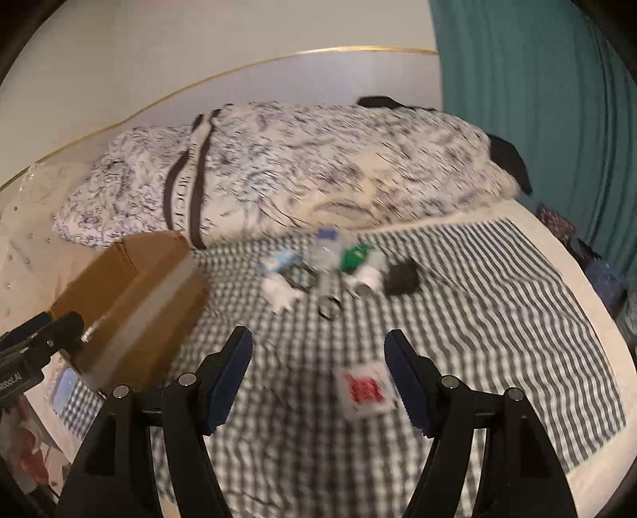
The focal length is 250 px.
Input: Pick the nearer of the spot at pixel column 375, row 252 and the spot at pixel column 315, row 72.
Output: spot at pixel column 375, row 252
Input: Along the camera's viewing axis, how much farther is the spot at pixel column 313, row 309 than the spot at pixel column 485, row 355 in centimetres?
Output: 13.1
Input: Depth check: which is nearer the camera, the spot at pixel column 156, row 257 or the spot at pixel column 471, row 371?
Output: spot at pixel column 471, row 371
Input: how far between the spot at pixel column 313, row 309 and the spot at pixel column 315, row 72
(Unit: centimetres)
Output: 112.5
